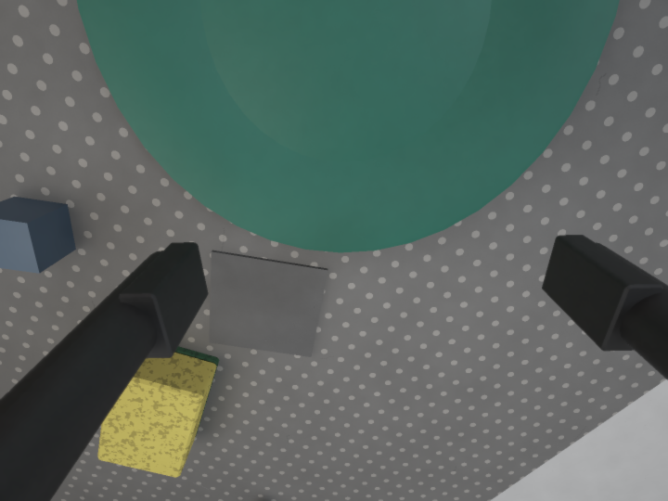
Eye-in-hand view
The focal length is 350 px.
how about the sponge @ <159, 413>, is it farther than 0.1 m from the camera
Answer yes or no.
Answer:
Yes
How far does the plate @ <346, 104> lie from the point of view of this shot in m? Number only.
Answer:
0.198
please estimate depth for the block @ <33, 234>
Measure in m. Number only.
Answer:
0.207
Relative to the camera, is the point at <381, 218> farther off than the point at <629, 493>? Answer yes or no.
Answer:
No
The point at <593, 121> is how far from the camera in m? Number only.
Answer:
0.204
